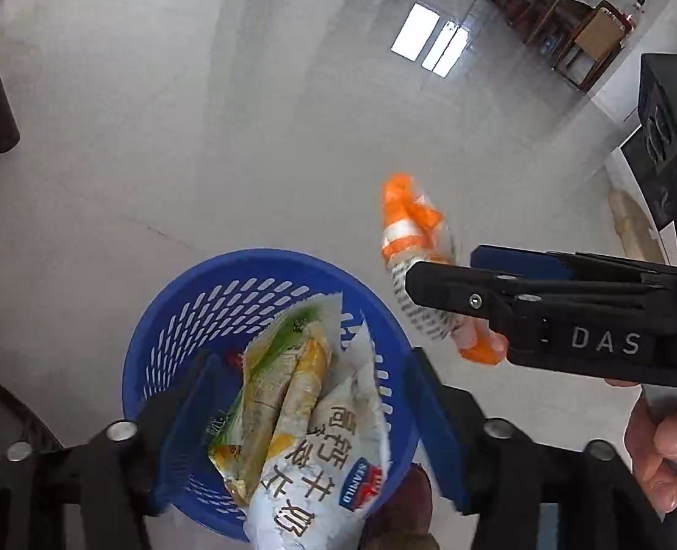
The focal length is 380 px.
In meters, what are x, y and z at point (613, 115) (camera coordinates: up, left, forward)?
(1.465, -2.627, 2.586)

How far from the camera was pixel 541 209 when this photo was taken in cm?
109.5

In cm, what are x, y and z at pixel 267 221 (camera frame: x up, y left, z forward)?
(9.6, 12.9, 66.4)

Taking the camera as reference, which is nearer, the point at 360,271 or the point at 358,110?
the point at 360,271

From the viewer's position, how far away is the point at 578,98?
7.975ft

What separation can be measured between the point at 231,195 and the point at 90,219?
26.4cm

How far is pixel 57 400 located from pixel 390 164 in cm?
84.0

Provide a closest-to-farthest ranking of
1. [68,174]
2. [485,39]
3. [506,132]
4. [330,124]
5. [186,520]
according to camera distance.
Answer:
[186,520] < [68,174] < [330,124] < [506,132] < [485,39]

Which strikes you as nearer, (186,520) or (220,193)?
(186,520)

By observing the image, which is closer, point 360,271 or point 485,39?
point 360,271

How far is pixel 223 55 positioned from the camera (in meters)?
0.90

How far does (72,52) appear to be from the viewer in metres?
0.71

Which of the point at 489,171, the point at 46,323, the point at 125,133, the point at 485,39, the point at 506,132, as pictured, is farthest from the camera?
the point at 485,39

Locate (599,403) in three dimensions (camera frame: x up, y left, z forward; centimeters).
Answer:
(-33.7, -69.3, 77.0)

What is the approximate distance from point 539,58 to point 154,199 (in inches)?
136.19

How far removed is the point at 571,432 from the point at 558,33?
3.39 metres

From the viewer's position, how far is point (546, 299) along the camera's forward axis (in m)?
0.10

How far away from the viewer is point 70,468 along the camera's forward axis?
0.199 feet

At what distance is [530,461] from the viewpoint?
6.5 cm

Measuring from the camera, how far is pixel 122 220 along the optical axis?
55.5 cm

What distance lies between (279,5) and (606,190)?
5.843 ft

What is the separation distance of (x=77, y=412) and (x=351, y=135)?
0.83 meters

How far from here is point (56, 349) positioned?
41.7 cm
